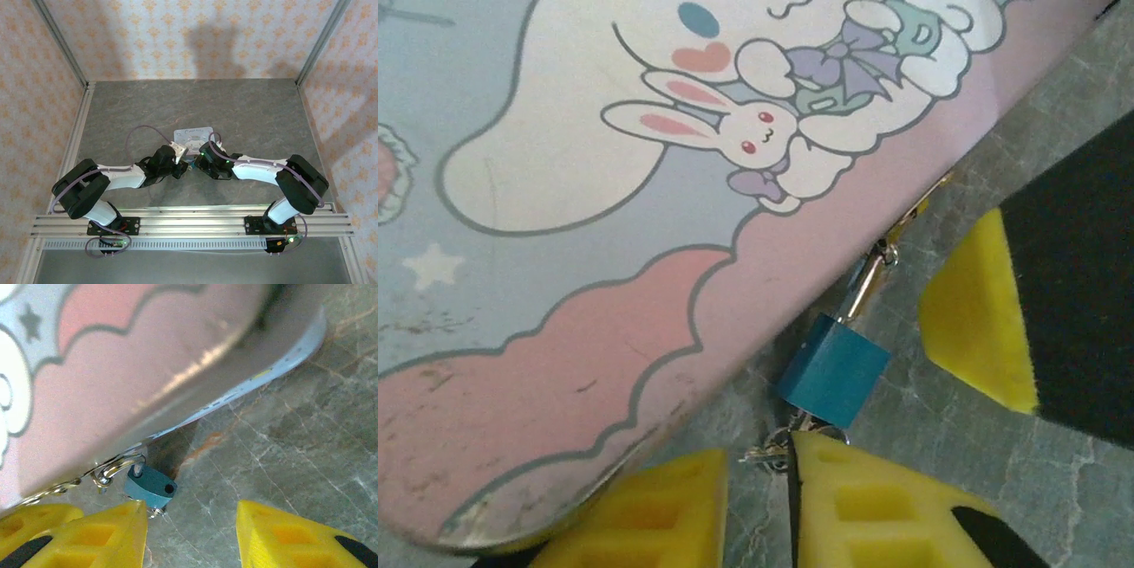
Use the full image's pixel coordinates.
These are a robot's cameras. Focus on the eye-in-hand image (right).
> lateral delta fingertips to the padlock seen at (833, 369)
2 centimetres to the right.
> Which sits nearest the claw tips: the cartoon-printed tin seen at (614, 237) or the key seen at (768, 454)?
The key.
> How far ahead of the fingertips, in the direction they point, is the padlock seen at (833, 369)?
Around 3 centimetres.
